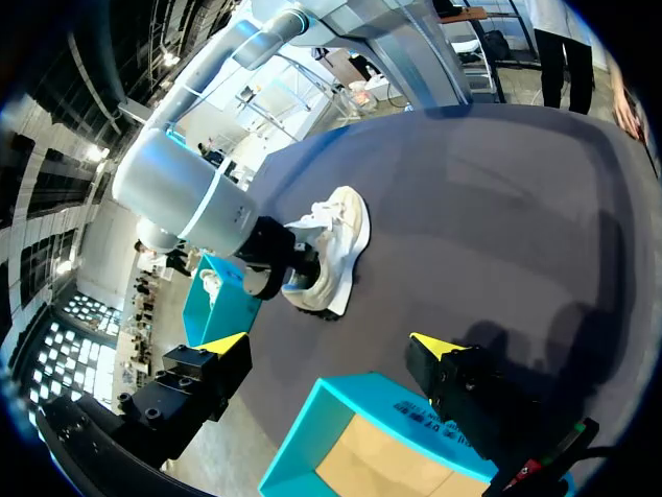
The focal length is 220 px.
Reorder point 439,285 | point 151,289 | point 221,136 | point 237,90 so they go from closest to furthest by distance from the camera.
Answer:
point 439,285 → point 237,90 → point 221,136 → point 151,289

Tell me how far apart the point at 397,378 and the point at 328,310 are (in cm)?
18.7

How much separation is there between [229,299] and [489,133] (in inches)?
30.13

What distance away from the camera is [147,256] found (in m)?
4.915

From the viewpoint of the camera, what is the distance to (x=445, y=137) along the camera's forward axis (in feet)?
1.358

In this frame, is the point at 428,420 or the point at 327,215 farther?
the point at 327,215

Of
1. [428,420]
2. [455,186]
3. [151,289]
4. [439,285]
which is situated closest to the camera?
[428,420]

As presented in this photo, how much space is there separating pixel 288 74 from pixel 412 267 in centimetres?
373.6

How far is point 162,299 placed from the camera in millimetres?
5645

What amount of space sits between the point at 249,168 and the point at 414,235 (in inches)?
63.39

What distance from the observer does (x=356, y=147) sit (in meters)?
0.619

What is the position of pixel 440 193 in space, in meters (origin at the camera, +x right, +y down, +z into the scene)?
(0.209, -0.106, 0.378)

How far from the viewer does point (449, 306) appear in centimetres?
29.5

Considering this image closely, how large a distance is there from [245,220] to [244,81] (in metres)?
2.127

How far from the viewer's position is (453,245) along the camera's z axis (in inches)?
12.87

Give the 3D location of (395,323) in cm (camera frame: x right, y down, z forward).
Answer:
(10.8, 12.4, 34.4)

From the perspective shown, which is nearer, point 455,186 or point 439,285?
point 439,285

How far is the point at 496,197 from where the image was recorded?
296 millimetres

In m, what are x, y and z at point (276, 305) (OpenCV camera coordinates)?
(-0.148, 0.154, 0.572)

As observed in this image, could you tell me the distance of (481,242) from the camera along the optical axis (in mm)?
294

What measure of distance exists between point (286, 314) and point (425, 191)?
0.428 metres

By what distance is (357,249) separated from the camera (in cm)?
43.2

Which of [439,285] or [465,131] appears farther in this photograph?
[465,131]
